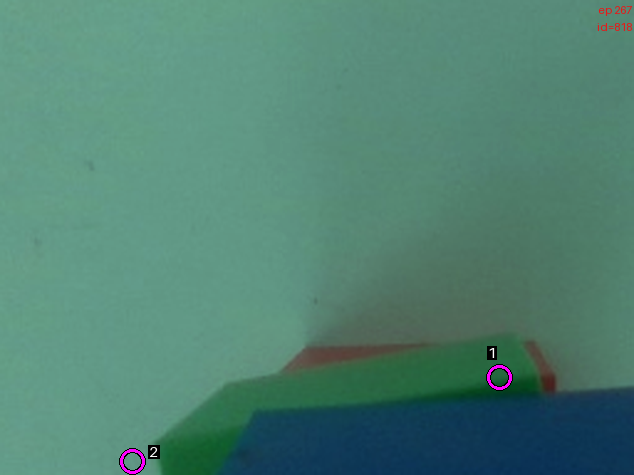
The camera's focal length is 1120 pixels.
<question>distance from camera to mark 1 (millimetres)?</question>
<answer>155 millimeters</answer>
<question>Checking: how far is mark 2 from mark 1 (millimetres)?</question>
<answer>105 millimeters</answer>
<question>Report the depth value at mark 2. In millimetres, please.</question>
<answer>234 millimeters</answer>
